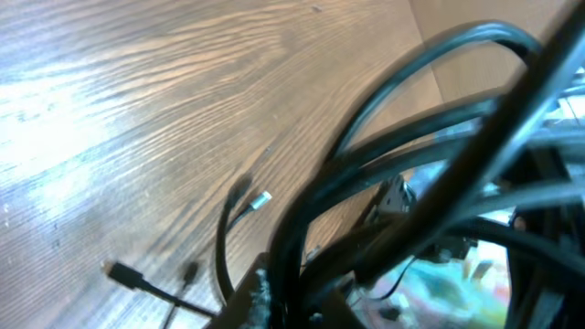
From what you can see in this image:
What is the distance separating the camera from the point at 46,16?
0.804 ft

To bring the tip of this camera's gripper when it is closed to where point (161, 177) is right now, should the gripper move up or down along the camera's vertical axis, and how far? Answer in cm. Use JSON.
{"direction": "up", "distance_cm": 2.1}

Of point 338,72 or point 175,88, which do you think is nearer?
point 175,88

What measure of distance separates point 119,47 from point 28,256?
0.637 ft

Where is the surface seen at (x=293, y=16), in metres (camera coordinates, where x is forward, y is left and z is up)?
(0.460, -0.001, 0.230)

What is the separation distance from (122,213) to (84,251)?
0.041 meters

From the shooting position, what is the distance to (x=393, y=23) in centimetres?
70.0

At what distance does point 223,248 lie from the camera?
0.333 metres

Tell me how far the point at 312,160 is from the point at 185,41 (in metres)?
0.233

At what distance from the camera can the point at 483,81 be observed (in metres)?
0.792

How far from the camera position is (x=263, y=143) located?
0.390 meters

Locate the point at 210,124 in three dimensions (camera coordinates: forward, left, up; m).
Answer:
(0.340, 0.095, 0.046)

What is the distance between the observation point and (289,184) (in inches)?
16.32

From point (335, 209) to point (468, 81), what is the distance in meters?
0.614

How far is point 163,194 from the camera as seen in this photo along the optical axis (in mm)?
295

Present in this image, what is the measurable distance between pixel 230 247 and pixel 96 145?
0.171m

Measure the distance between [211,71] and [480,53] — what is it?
2.410 ft

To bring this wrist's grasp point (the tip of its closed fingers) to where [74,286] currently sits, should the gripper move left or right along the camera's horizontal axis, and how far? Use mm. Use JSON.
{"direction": "left", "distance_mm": 177}

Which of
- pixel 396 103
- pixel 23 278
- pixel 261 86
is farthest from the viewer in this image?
pixel 396 103

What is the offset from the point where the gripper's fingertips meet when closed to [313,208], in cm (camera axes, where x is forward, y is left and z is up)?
(-0.6, -0.7, 2.1)

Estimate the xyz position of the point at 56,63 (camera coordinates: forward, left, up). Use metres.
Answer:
(0.246, 0.199, 0.085)

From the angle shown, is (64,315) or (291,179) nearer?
(64,315)

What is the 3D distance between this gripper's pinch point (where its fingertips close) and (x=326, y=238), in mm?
371

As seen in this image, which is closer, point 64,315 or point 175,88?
point 64,315

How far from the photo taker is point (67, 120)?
0.810ft

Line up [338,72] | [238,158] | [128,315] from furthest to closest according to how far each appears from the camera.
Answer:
[338,72]
[238,158]
[128,315]

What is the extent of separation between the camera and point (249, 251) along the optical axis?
35.7 cm
